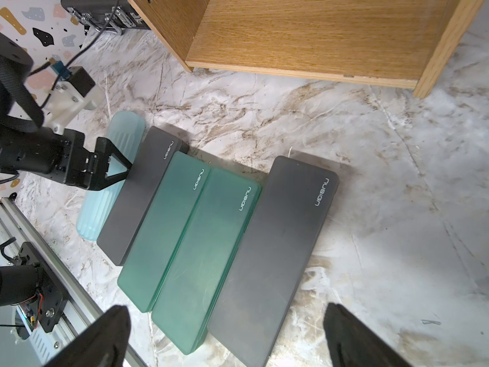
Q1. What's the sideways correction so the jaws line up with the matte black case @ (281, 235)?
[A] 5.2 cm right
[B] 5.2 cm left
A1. [A] 5.2 cm right

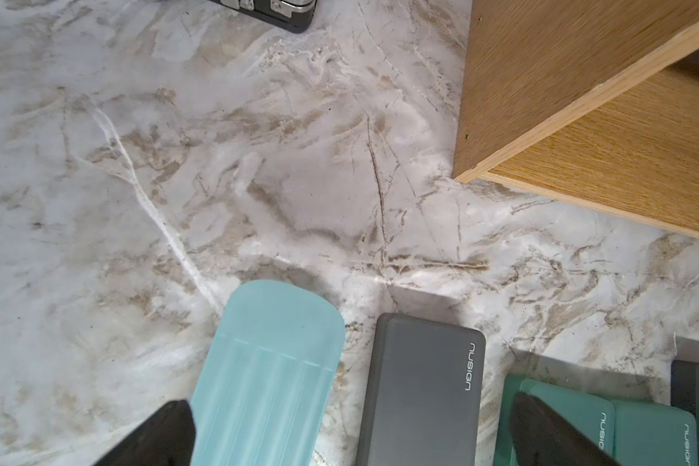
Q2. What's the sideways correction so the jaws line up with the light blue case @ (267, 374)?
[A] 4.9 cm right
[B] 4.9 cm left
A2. [B] 4.9 cm left

